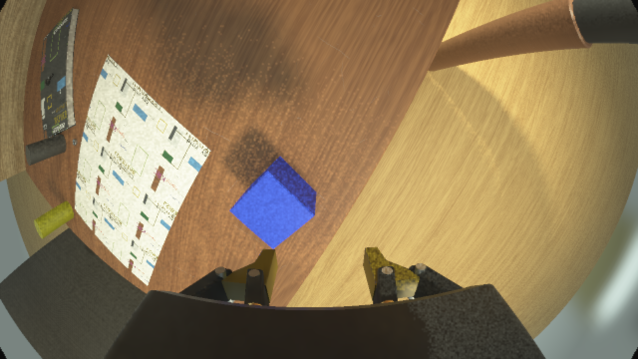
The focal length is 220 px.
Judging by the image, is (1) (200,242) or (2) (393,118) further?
(1) (200,242)

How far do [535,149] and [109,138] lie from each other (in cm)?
153.4

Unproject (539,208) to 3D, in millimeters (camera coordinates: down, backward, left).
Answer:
(181, -892, -1360)

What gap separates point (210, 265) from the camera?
0.250 metres

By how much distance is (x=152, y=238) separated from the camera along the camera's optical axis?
0.792 ft

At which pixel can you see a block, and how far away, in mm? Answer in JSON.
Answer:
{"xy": [276, 203], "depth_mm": 165}

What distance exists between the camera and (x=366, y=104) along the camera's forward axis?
0.186 m

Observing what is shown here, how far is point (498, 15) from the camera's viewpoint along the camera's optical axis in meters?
0.584

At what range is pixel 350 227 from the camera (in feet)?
3.028

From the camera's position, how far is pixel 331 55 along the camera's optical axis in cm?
17.3

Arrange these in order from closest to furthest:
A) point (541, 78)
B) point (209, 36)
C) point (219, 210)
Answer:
point (209, 36) → point (219, 210) → point (541, 78)

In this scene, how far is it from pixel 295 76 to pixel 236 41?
0.067m

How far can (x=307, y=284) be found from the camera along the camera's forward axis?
103.7 cm

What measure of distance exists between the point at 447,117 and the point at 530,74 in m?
0.610

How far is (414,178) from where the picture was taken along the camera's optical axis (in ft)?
2.776

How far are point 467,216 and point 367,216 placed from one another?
51.1cm

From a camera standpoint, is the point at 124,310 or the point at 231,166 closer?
the point at 231,166

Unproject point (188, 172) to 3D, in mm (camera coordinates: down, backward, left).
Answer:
(-8, -209, 137)
